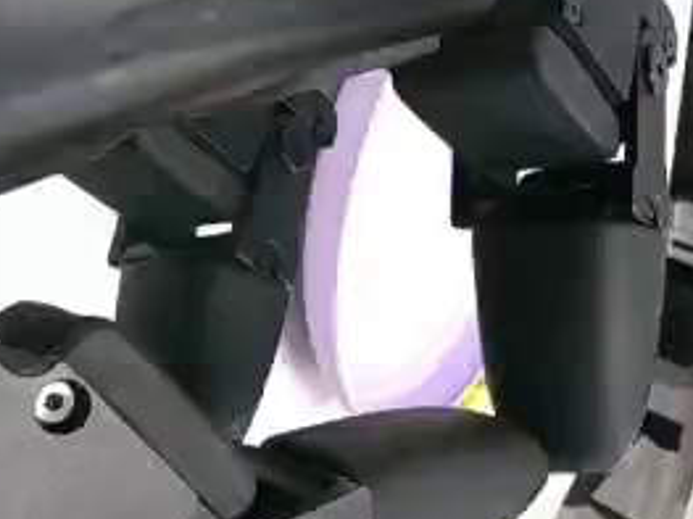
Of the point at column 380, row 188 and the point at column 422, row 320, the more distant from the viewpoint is the point at column 422, row 320.
